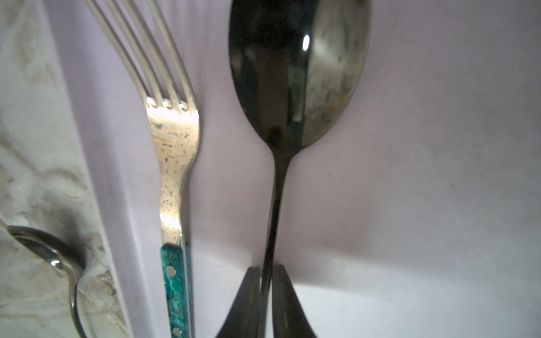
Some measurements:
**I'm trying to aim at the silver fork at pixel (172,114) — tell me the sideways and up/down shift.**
3.8 cm left; 7.2 cm up.

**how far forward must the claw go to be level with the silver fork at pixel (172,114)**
1.3 cm.

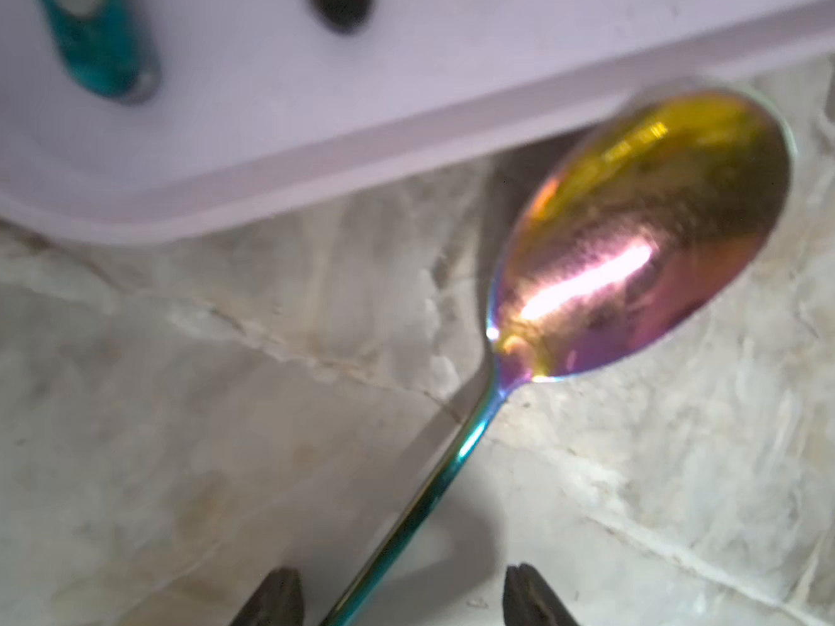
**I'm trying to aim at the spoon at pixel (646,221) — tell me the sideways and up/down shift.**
3.9 cm right; 7.4 cm up.

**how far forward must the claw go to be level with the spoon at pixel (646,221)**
0.8 cm.

